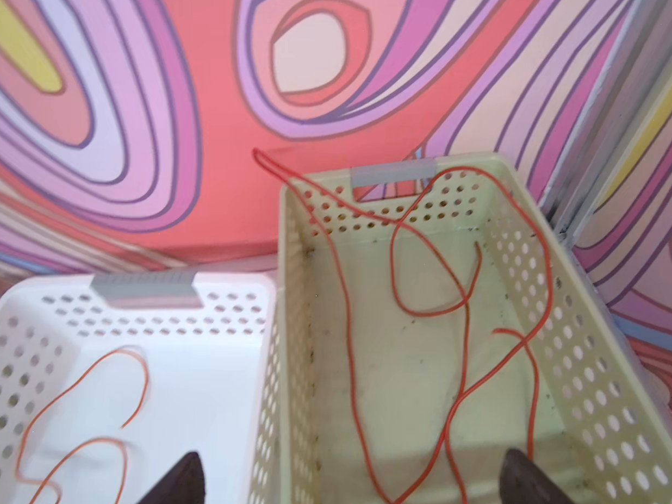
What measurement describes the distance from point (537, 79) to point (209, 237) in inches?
13.57

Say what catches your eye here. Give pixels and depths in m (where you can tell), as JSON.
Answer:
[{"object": "cream basket", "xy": [580, 359], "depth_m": 0.246}, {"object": "red cable", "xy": [459, 332]}]

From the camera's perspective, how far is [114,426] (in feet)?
0.968

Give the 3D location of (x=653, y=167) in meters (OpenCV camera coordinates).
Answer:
(0.274, -0.068, 0.308)

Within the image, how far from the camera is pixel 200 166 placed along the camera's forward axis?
0.338 meters

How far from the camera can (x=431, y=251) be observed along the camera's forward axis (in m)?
0.374

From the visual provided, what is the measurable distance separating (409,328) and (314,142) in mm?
178

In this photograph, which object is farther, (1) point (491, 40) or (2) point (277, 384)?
(1) point (491, 40)

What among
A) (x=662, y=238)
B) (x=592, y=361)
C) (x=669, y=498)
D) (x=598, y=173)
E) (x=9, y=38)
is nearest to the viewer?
(x=669, y=498)

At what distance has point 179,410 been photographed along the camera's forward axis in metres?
0.298

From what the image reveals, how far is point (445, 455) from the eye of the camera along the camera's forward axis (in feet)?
0.858

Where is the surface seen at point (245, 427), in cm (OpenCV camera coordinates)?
(-7.0, 12.8, 28.4)

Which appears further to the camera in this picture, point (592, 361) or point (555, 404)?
point (555, 404)

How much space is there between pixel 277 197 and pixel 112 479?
25.4cm

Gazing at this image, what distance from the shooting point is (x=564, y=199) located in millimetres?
382

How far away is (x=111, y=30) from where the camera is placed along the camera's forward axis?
0.259m

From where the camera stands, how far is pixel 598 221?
1.242 feet

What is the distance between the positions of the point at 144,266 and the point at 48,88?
0.188 m
